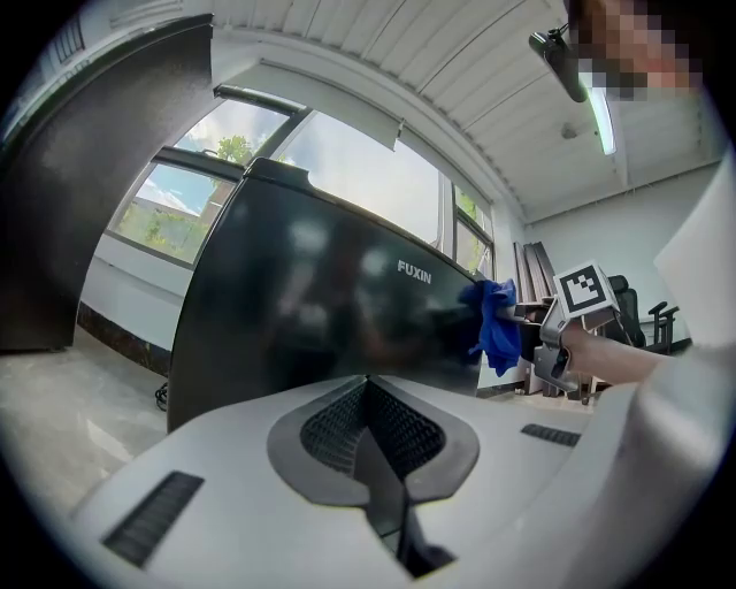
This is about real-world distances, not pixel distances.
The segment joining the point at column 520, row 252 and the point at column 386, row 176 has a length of 1982 mm.
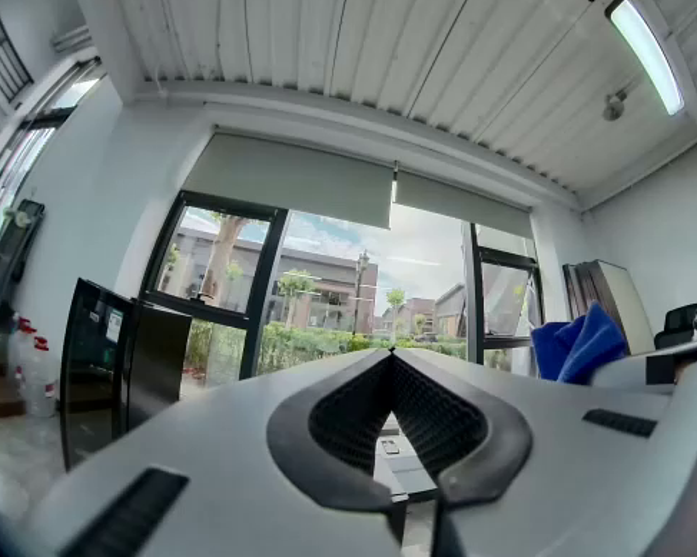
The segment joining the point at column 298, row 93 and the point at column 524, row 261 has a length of 2853 mm.
